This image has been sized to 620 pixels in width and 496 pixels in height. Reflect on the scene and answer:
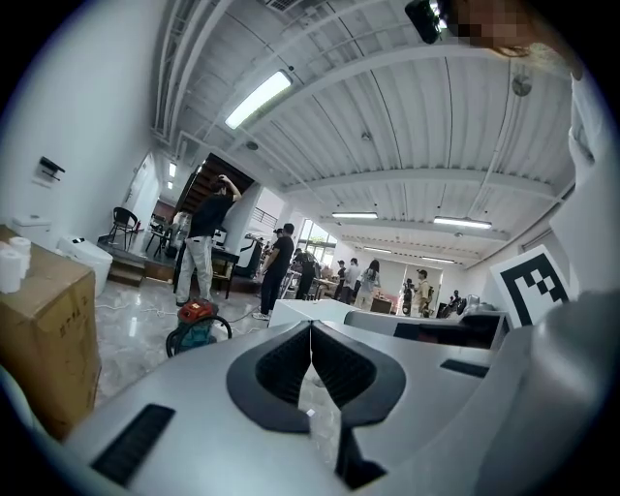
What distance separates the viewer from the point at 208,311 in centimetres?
105.0

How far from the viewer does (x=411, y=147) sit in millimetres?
1522

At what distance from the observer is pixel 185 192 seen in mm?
3183

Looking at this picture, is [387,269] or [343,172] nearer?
[343,172]

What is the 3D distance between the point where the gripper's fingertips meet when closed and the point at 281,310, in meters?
1.543

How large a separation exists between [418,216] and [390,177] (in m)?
1.709

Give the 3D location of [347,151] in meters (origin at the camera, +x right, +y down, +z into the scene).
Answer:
(0.597, -1.552, 2.024)

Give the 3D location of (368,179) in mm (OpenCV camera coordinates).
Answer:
(1018, -1211, 2287)

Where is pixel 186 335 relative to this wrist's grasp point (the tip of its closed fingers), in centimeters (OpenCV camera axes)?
(-98.2, 62.8, 75.5)

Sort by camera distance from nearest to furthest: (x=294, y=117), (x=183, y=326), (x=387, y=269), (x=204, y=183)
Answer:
(x=183, y=326) → (x=294, y=117) → (x=204, y=183) → (x=387, y=269)

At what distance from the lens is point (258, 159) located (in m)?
2.753

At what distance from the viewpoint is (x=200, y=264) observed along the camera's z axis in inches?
64.37

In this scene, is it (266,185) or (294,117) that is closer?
(294,117)

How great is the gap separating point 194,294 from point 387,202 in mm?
4210

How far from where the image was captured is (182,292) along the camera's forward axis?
1.548 m

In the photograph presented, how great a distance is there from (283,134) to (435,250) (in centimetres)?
552.2

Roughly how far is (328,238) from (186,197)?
15.009 feet

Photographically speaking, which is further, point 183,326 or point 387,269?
point 387,269

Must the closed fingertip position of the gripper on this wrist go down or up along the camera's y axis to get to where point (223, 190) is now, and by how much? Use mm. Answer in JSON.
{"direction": "up", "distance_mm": 856}

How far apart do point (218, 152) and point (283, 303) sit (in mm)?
3046

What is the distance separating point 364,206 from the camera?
353.7cm

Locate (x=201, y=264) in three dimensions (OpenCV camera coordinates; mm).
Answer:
(-1391, 192, 1640)

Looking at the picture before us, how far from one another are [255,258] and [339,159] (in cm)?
301.0

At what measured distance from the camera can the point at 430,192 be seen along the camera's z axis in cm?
214.9

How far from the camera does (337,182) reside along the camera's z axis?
266.5 cm

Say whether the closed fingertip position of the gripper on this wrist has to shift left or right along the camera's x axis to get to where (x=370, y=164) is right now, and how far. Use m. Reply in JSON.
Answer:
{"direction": "right", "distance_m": 1.002}

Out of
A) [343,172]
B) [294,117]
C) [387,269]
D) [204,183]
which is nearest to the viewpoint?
[294,117]
